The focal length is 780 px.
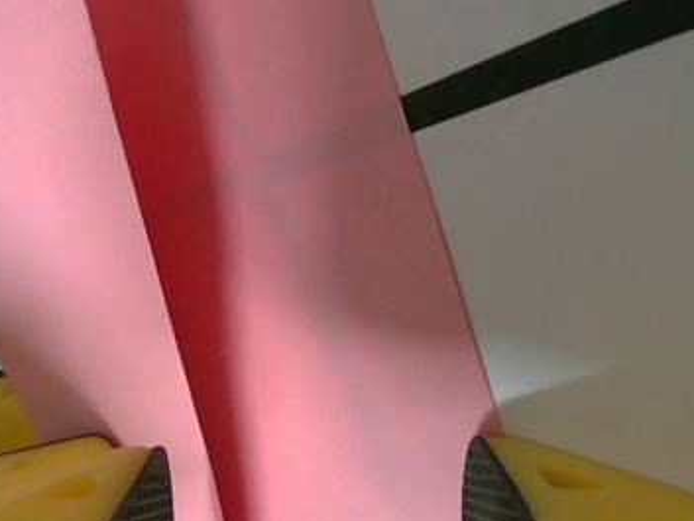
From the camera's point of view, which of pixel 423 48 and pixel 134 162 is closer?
pixel 423 48

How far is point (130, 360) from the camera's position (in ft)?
0.384

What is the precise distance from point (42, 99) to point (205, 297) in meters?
0.043

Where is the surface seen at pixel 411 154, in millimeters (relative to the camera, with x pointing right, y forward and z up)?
(7, 82, 11)

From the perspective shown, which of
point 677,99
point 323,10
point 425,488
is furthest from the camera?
point 425,488

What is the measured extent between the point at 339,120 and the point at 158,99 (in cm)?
3.6

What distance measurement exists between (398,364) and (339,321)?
0.010 metres

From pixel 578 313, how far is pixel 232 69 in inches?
1.99

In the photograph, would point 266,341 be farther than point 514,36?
Yes

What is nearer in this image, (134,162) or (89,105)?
(89,105)

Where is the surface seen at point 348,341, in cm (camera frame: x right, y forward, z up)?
(0.0, 10.4, -1.0)

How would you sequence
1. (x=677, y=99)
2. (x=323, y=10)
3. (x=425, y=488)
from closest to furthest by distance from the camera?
(x=677, y=99) < (x=323, y=10) < (x=425, y=488)

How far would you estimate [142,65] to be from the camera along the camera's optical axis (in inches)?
4.33

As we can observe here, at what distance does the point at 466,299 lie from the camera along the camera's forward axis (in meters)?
0.087

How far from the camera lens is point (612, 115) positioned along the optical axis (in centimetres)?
6.5

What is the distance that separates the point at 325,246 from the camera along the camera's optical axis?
0.099 meters

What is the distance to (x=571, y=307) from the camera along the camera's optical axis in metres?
0.077

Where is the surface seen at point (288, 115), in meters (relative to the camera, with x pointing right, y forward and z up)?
(-0.007, 0.093, 0.018)

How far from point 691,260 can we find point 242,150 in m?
0.057

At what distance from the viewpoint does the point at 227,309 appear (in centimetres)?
12.3

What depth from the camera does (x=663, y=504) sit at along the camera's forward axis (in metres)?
0.075

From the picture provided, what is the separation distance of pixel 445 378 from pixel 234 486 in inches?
2.58

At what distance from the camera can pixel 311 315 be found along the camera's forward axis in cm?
10.7
